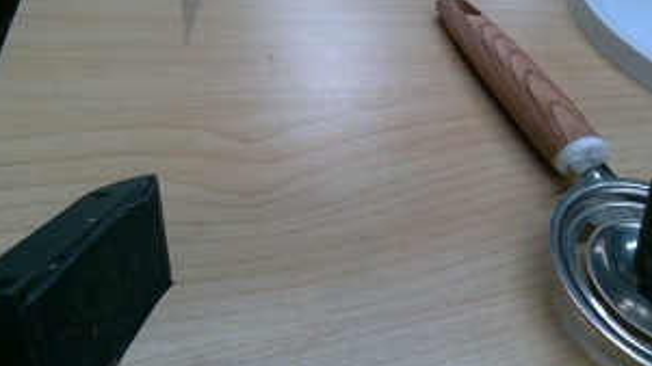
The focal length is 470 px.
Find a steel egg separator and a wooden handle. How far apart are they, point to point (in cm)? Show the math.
Steel egg separator: at (594, 221), depth ≈ 15.1 cm
Wooden handle: at (540, 107), depth ≈ 17.4 cm
Offset across the image ≈ 4.2 cm
Depth offset = 17.4 − 15.1 = 2.3 cm
Distance = √(offset across the image² + depth offset²) = √(4.2² + 2.3²) = 4.8 cm
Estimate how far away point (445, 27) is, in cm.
24.0
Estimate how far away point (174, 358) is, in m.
0.116
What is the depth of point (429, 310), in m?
0.134
